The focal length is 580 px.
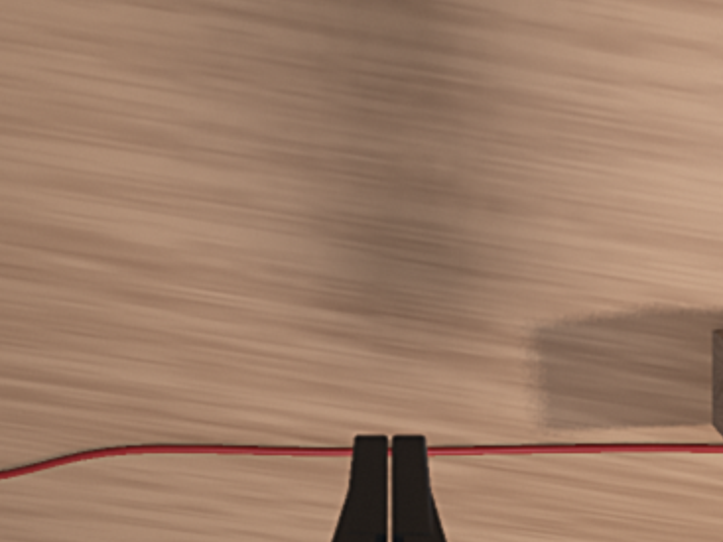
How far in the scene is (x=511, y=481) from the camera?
28.3 centimetres

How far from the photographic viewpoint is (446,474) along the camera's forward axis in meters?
0.284

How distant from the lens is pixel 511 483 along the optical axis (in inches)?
11.14

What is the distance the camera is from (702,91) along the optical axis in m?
0.220

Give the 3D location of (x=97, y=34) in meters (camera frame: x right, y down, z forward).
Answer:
(-0.102, -0.091, 0.233)

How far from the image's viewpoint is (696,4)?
21.1 cm

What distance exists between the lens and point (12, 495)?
306mm

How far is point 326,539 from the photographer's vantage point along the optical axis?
0.301m

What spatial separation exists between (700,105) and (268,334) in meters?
0.204

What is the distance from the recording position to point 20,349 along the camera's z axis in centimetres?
27.9

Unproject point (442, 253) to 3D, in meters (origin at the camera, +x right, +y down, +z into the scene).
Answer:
(0.035, -0.008, 0.249)

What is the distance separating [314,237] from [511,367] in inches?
4.21

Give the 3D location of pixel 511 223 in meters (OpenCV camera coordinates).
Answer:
(0.064, -0.020, 0.243)

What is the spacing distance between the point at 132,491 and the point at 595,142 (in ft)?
0.895

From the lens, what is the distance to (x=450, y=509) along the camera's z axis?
29.0 cm
